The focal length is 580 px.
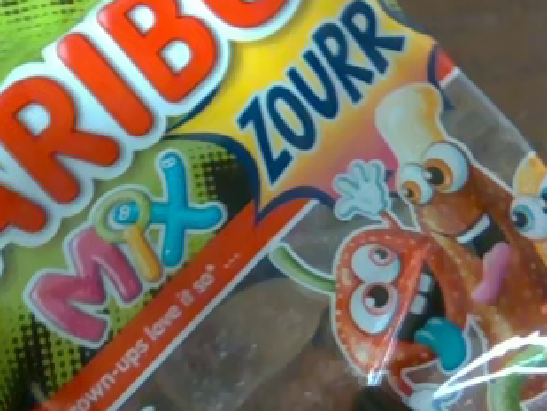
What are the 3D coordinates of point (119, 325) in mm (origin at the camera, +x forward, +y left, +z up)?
(82, 23, -18)

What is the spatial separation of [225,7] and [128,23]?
1.5 centimetres

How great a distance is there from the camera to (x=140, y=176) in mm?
84

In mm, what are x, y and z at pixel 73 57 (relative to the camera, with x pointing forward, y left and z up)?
(82, 30, 22)

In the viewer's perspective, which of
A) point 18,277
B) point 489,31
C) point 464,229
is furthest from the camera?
point 489,31

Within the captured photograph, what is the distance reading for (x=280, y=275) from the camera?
3.50 inches

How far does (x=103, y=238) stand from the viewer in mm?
82

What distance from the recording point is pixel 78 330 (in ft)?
0.264

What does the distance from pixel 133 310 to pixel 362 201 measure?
0.039 metres

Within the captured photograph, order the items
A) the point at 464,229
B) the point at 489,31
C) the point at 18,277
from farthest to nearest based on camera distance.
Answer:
the point at 489,31 → the point at 464,229 → the point at 18,277

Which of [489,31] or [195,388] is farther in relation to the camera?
[489,31]

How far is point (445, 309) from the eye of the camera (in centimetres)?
9.9

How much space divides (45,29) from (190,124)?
26 millimetres

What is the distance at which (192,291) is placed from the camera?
8.5 cm

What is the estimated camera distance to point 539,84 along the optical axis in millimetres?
125

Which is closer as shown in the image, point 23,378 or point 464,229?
point 23,378

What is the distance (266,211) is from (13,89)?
42 millimetres

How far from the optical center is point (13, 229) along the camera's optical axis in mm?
79

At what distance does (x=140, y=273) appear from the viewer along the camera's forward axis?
83mm

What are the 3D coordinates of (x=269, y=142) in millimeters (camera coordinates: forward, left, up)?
(89, 1, 9)

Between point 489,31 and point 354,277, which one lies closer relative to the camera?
point 354,277

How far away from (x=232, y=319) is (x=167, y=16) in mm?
46
